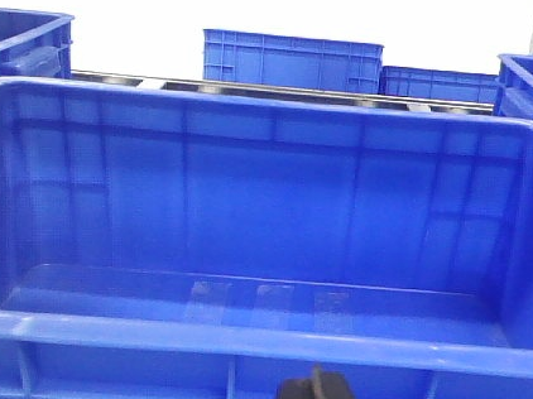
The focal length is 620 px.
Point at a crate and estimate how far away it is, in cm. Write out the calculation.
Pixel: (235, 56)
Edges: (205, 54), (379, 70)
Apparent size = √((379 - 205)² + (70 - 54)²) = 175 px
Actual size ≈ 43.1 cm
Depth = focal length · actual size / apparent size = 620 · 43.1 / 175 = 152.7 cm
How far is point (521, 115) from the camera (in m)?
0.66
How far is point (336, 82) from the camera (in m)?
1.56
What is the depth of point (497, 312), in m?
0.53
